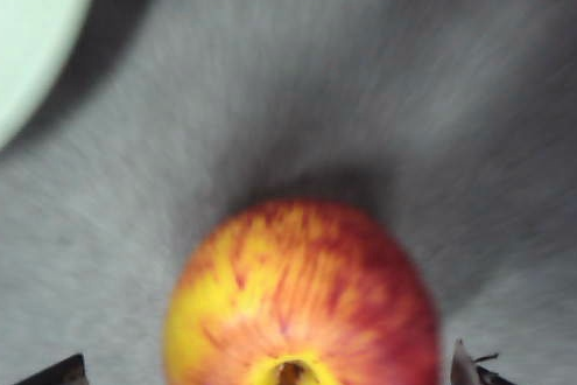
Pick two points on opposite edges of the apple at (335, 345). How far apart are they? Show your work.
Actual size ≈ 6.4 cm
Edge pixels: (163, 345), (437, 345)
Size in pixels = 437 - 163 = 274 px
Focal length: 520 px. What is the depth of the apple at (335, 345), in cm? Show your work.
Depth = focal length · actual size / size in pixels = 520 · 6.4 / 274 = 12.1 cm
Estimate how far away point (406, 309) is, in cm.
11.3
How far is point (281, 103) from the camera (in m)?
0.160
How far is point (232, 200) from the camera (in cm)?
16.8
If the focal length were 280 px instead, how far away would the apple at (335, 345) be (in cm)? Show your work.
Depth = focal length · actual size / size in pixels = 280 · 6.4 / 274 = 6.5 cm
